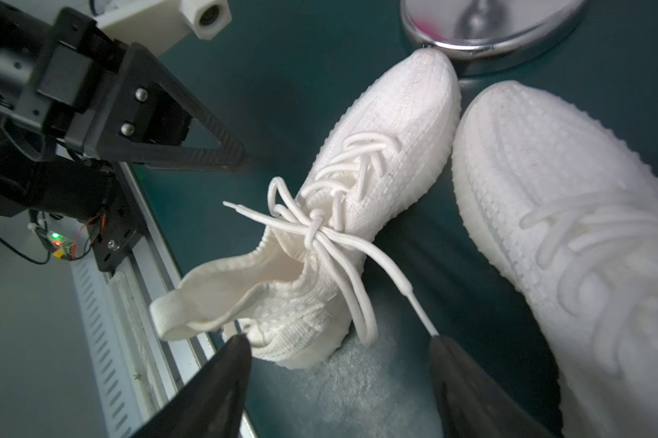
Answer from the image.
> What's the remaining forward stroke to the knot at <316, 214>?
~70 millimetres
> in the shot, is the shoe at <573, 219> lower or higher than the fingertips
higher
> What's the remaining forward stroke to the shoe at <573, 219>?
~42 millimetres
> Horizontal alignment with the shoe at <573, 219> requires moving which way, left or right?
right
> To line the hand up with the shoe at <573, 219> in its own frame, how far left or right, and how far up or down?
right by 112 millimetres / up by 31 millimetres
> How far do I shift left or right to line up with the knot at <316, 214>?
left by 11 millimetres
